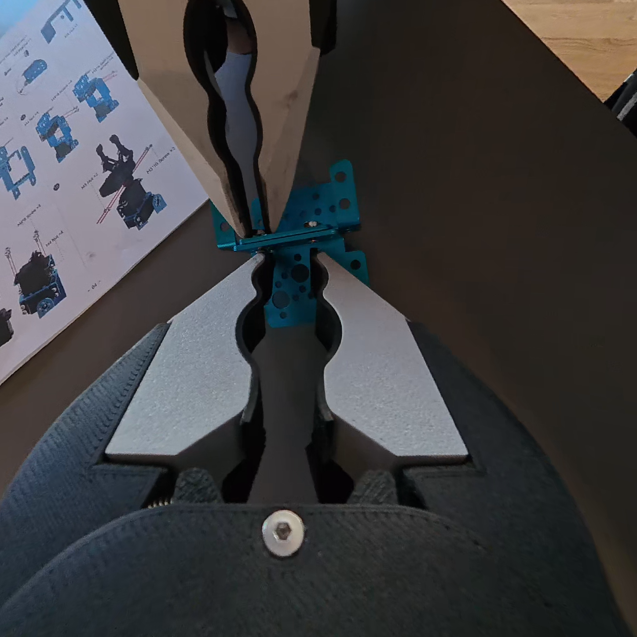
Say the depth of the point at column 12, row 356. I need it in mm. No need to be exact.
About 204 mm.
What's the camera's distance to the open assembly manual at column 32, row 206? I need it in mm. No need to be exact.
About 222 mm.
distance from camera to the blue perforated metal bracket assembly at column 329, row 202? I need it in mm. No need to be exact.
About 134 mm.
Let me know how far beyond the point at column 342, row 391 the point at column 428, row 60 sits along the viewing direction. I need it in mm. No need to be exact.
About 86 mm.
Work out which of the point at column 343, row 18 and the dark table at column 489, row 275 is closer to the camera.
The dark table at column 489, row 275.
